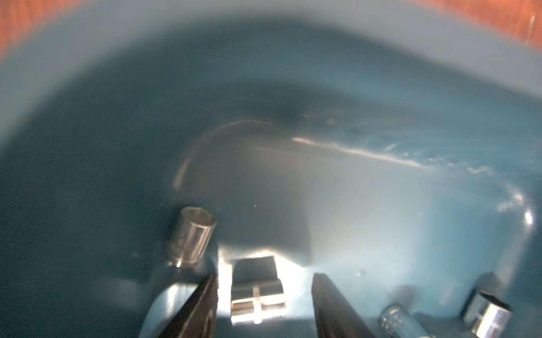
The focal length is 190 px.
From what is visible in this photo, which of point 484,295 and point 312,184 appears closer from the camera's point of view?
point 312,184

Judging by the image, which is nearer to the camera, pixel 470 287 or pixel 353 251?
pixel 353 251

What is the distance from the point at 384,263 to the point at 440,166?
63 mm

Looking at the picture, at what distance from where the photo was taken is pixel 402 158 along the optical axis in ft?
0.343

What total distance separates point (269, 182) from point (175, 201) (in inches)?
1.77

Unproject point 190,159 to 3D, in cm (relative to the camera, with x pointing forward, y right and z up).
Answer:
(8.7, -3.5, 0.5)

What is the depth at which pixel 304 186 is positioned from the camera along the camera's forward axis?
0.324 feet

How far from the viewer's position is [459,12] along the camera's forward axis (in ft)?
0.302

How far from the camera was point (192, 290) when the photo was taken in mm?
98

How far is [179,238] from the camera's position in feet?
0.265

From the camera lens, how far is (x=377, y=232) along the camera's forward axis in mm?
112

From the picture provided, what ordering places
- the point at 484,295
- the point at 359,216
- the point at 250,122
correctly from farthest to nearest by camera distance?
the point at 484,295 → the point at 359,216 → the point at 250,122

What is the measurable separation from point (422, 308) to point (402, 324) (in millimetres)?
27

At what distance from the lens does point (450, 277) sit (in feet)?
0.423

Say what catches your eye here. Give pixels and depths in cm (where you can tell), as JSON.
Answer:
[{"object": "shallow teal plastic storage box", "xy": [381, 73]}, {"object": "short knurled steel socket", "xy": [257, 301], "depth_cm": 9.6}]

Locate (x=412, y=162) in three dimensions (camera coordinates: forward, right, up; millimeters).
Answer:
(106, 81, 5)

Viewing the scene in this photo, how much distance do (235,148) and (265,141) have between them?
1.5 cm

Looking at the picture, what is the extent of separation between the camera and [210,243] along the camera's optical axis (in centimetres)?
9.7
